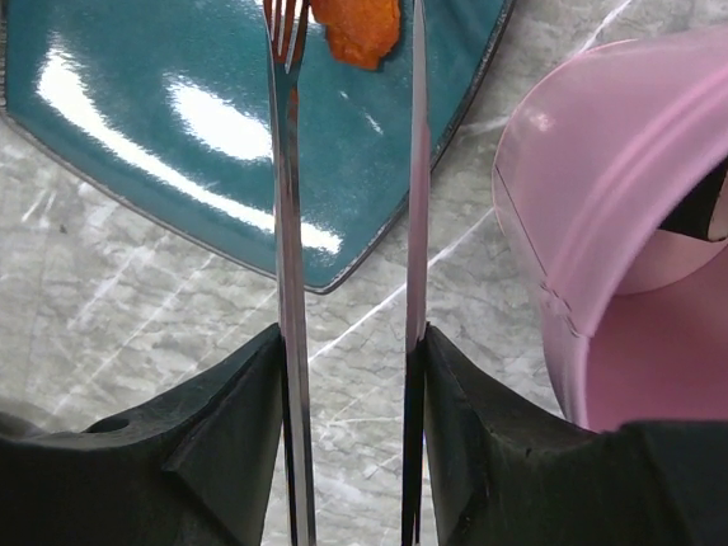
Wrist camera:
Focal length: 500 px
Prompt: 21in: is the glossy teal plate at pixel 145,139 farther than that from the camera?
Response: No.

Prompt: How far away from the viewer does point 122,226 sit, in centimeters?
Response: It's roughly 25.5cm from the lens.

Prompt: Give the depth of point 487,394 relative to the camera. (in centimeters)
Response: It's about 9.1cm away.

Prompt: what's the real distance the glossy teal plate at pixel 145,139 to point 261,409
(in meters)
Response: Looks like 0.155m.

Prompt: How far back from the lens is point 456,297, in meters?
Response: I'd say 0.240m.

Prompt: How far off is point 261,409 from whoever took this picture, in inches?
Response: That's 4.4in.

